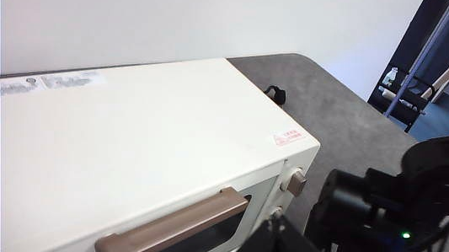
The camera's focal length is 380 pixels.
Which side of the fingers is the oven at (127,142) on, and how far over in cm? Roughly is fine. 14 cm left
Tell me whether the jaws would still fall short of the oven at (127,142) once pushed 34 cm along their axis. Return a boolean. False
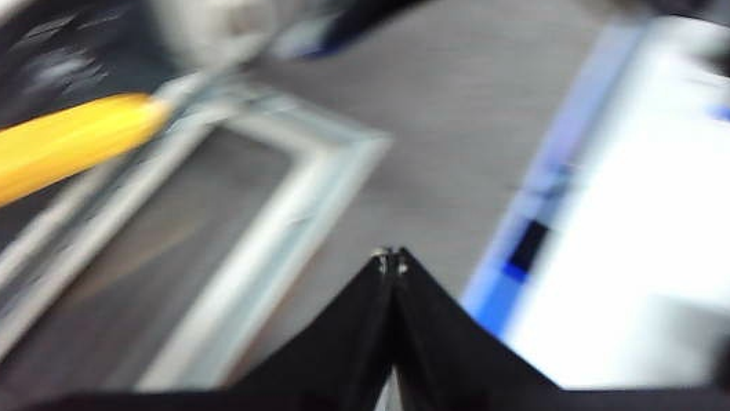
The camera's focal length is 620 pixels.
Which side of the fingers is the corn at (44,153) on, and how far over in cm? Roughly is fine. 22 cm left
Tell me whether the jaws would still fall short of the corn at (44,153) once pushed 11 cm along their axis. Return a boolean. True
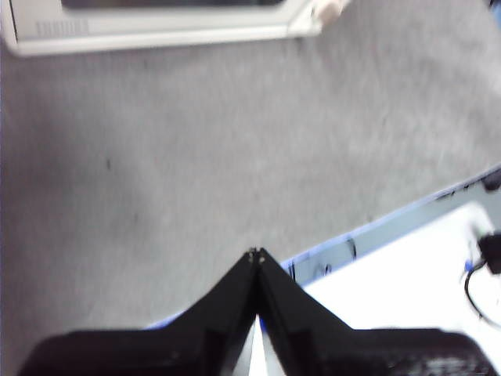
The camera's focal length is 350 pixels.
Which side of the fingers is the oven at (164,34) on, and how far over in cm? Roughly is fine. 9 cm left
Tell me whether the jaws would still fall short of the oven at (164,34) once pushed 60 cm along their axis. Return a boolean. False
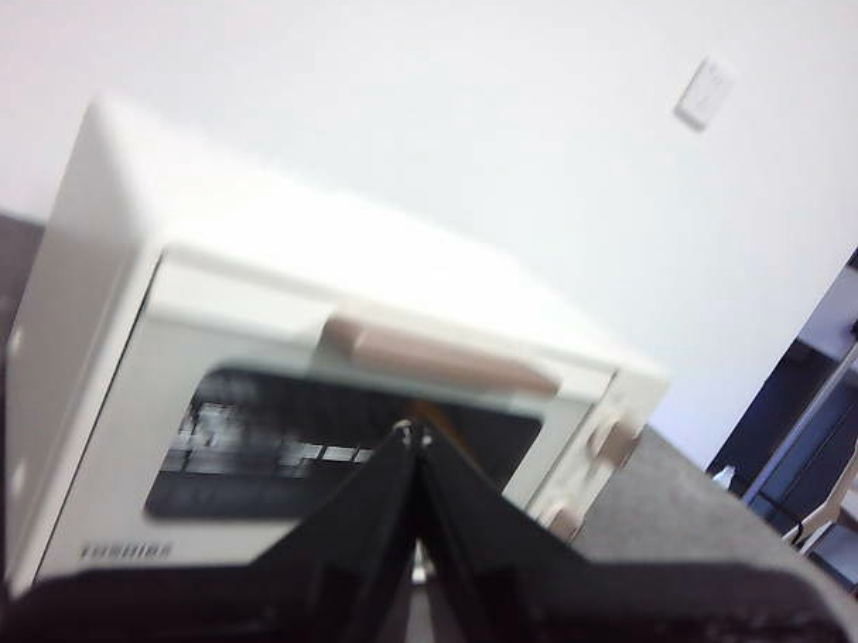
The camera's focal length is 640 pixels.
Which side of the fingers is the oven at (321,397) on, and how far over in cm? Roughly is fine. 5 cm left
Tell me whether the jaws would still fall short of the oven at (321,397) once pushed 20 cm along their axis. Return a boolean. False
